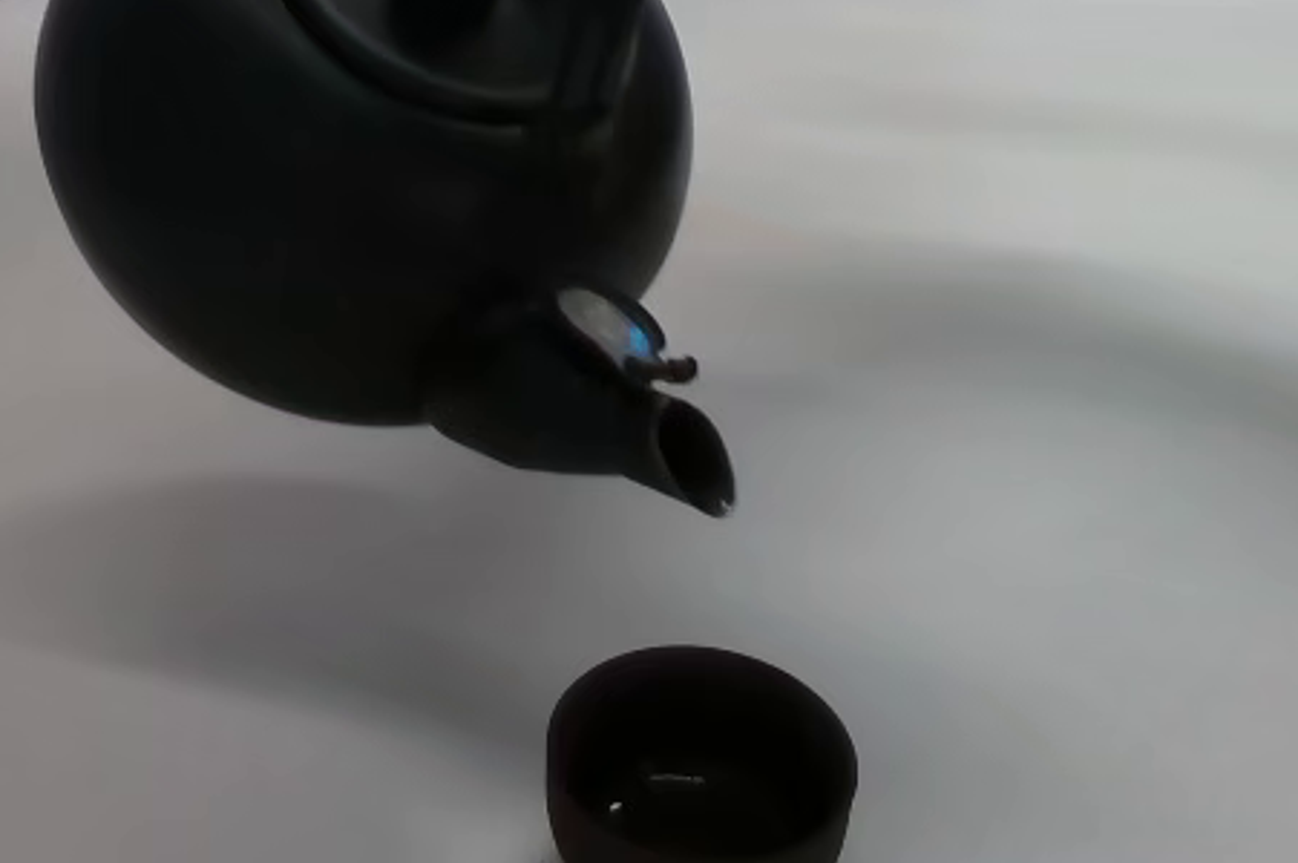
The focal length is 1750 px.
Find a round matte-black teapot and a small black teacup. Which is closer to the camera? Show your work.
Round matte-black teapot: at (364, 153), depth ≈ 28.1 cm
Small black teacup: at (700, 766), depth ≈ 31.7 cm
Compare the depths: 28.1 < 31.7
Closer: round matte-black teapot
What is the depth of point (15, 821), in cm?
31.6
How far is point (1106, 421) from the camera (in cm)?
44.5
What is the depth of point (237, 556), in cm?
38.9
